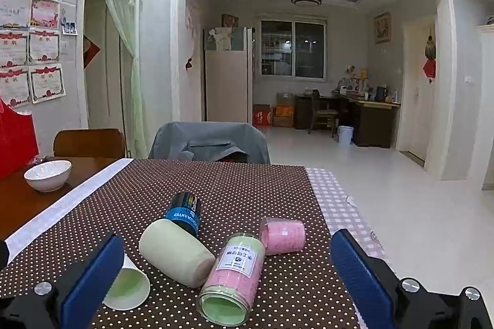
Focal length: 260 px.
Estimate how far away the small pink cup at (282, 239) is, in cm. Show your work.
Physical span ≈ 5.8 cm
Edge pixels: (282, 218), (282, 253)
Apparent span = 253 - 218 = 35 px
Depth = focal length × physical span / apparent span = 260 × 5.8 / 35 = 43.1 cm
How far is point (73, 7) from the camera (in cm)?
126.2
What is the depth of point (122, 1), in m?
1.896
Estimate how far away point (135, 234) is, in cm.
47.0
